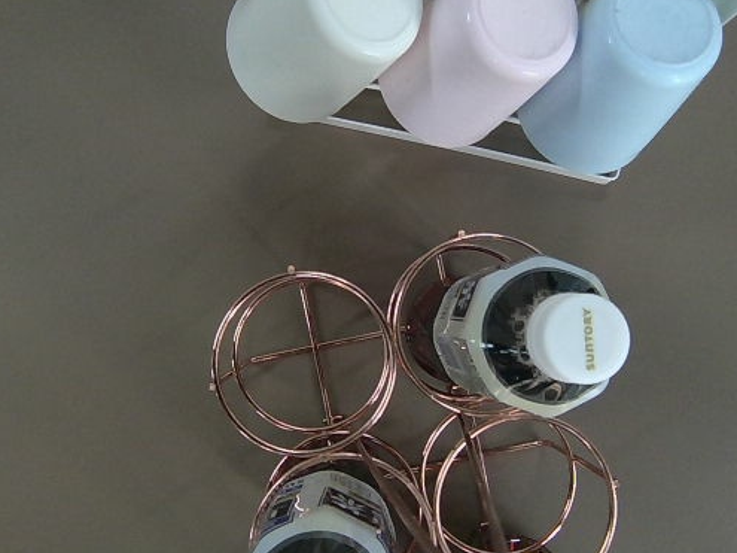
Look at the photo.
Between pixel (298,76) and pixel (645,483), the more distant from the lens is pixel (645,483).
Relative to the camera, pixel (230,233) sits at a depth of 17.2 inches.
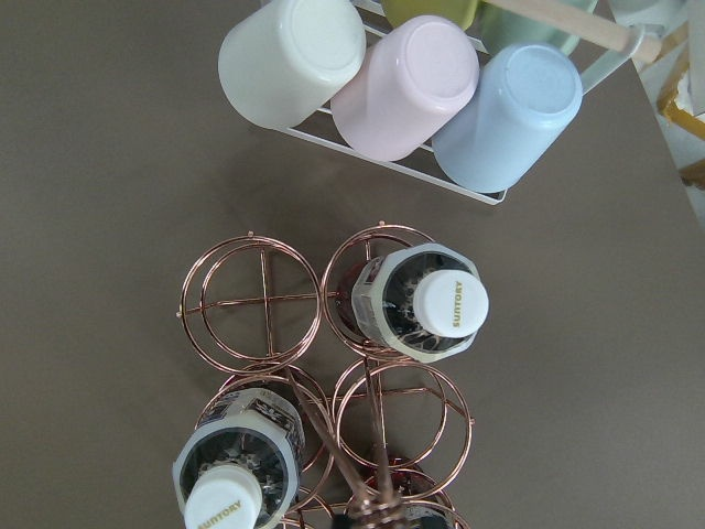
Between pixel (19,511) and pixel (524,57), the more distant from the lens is pixel (19,511).
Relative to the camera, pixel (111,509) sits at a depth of 16.1 inches.
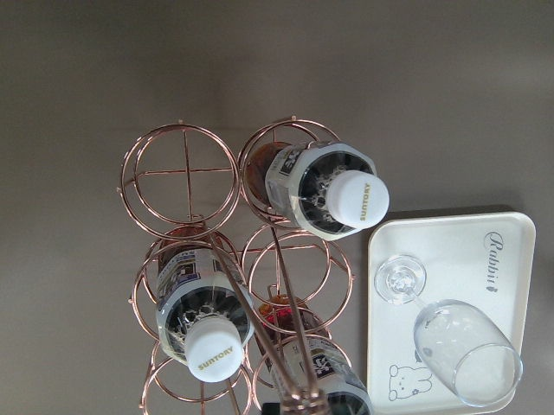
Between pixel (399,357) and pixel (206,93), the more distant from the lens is pixel (399,357).
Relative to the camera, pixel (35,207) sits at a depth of 19.4 inches.
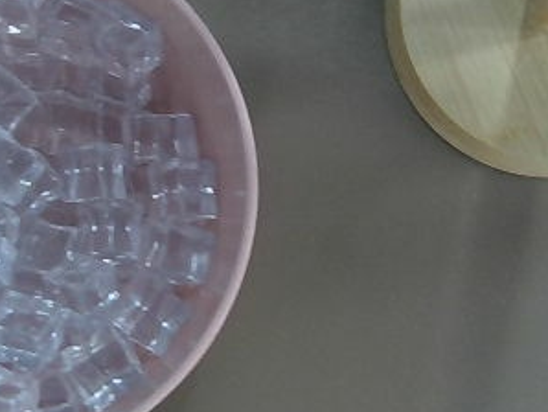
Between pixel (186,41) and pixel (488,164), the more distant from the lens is pixel (488,164).
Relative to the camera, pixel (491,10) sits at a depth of 16.0 inches.
